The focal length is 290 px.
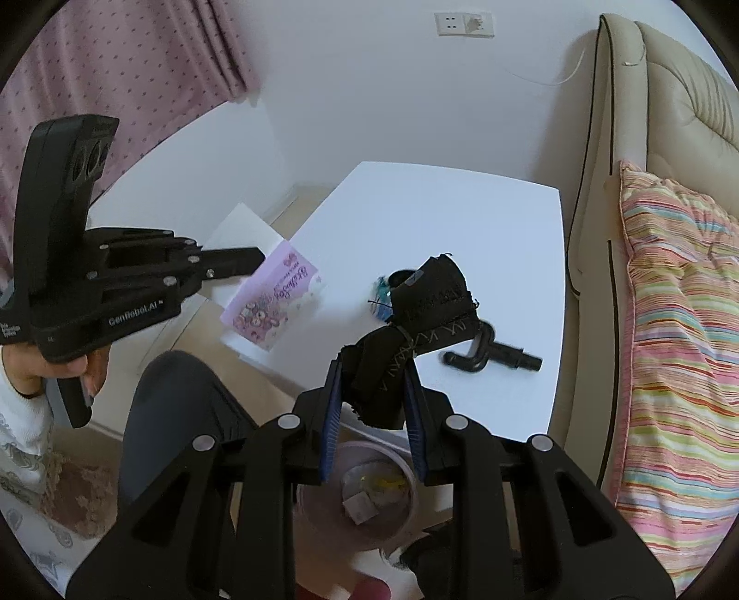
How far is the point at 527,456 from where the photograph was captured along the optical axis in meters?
0.062

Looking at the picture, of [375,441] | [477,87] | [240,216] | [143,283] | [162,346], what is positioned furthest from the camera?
[162,346]

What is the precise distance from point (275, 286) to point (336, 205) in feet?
0.908

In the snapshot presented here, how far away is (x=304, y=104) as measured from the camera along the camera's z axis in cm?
95.2

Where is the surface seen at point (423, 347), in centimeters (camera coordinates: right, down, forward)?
(2.2, 2.0, 11.5)

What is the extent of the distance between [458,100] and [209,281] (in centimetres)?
92.7

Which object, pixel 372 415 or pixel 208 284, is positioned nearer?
pixel 372 415

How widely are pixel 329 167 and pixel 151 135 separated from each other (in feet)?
2.646

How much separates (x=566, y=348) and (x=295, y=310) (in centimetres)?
78.3

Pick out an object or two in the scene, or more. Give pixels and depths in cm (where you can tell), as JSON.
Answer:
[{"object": "black hair tie", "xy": [400, 279]}, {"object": "striped cover", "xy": [670, 322]}, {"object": "white table", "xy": [439, 207], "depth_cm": 35.7}, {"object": "round trash bin", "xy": [370, 498], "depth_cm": 51.2}, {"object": "black cloth", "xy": [415, 322], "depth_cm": 11.6}]

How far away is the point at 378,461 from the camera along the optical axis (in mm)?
566

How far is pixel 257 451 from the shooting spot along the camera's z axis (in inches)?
2.53

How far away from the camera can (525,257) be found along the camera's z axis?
282 mm

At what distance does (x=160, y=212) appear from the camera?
31.80 inches

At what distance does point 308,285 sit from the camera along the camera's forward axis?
173 millimetres

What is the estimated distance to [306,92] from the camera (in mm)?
899

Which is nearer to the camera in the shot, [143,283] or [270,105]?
[143,283]

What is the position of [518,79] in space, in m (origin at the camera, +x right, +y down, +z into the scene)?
(0.440, -0.650, 0.560)
